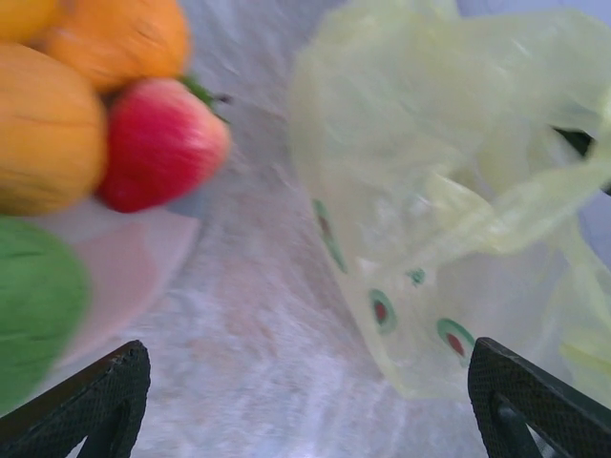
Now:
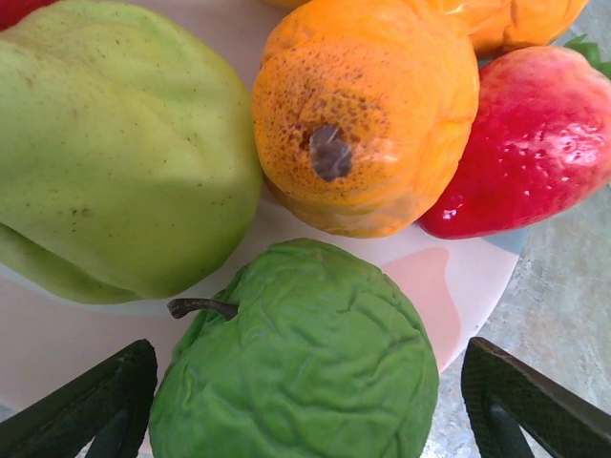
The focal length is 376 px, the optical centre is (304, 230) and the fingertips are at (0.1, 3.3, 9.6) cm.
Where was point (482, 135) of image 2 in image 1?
[123, 137]
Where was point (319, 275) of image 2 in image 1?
out of view
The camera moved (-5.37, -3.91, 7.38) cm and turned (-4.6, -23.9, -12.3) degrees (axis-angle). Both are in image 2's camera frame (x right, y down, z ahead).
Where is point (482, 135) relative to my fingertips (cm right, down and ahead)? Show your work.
Match in image 1: (123, 137)
Lens distortion: small
Corrected for the turn = (123, 137) rotated by (4.6, 23.9, 12.3) degrees = (314, 96)
Parallax in x = 314 - 482 = -168 px
Pixels from centre = 314 - 304 = 10 px
Depth = (focal length * move right - pixels from centre * move ahead) / parallax = (376 * (-5.37) - 10 * 7.38) / (-168) = (-2019.12 - 73.8) / (-168) = -2092.92 / (-168) = 12.5 cm
Right of the camera = (x - centre x) * depth / focal length = (482 - 304) * 12.5 / 376 = 5.9 cm
Down from the camera = (y - centre y) * depth / focal length = (135 - 230) * 12.5 / 376 = -3.2 cm
Offset = (right, down, depth) - fingertips = (5.9, -3.2, 12.5) - (0.1, 3.3, 9.6) = (5.8, -6.5, 2.9) cm
Is that point where the fingertips would close? no
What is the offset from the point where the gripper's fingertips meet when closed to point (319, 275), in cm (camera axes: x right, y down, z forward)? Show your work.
Match in image 1: out of view, so can't triangulate
Depth by eye ~ 8.3 cm
Right of the camera = (x - centre x) * depth / focal length = (319 - 304) * 8.3 / 376 = 0.3 cm
Down from the camera = (y - centre y) * depth / focal length = (275 - 230) * 8.3 / 376 = 1.0 cm
Offset = (right, down, depth) - fingertips = (0.3, 1.0, 8.3) - (0.1, 3.3, 9.6) = (0.2, -2.3, -1.3) cm
Is that point where the fingertips would close? no
